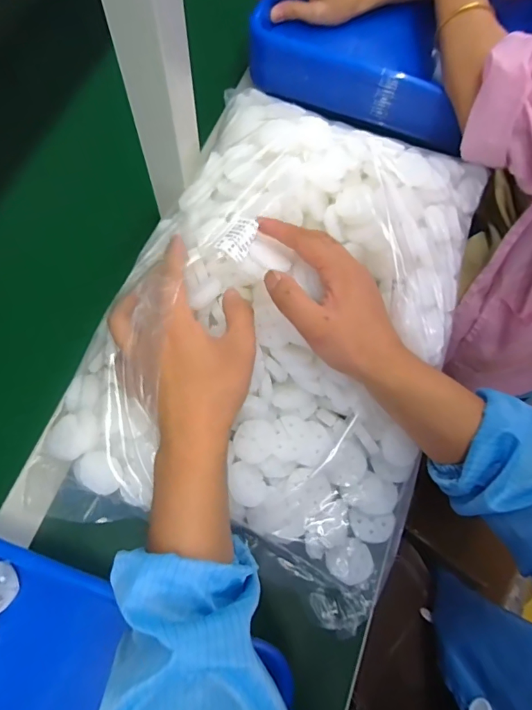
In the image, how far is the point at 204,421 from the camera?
316 millimetres

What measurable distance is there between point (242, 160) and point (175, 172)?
0.066 metres

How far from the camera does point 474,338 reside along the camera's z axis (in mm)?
699

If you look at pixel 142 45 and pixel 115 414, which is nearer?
pixel 142 45

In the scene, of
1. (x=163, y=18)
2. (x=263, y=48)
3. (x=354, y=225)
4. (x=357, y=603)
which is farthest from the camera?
(x=263, y=48)

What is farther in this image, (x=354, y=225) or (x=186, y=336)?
(x=354, y=225)

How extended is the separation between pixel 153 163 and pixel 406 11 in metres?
0.379

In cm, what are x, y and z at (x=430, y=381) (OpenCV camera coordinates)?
(13.0, 2.0, 35.2)

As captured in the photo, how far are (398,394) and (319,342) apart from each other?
0.249 ft

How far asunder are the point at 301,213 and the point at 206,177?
99 millimetres

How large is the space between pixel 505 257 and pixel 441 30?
29.3 centimetres

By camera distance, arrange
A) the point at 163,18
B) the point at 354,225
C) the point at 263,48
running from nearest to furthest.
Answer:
the point at 163,18 → the point at 354,225 → the point at 263,48

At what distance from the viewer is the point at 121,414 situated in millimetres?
365

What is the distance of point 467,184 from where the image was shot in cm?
47.3

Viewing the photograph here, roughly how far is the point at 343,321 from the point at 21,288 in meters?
0.572

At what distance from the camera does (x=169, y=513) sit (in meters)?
0.301

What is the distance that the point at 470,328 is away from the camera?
69.3 cm

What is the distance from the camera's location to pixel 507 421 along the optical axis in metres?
0.331

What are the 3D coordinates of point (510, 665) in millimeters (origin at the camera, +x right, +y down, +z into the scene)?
(179, 226, 336)

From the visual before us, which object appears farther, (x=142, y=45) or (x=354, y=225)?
(x=354, y=225)

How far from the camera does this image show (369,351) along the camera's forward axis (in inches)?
13.57

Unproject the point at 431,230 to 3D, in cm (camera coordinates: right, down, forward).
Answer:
(16.2, -12.2, 43.2)

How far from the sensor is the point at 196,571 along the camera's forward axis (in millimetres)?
273
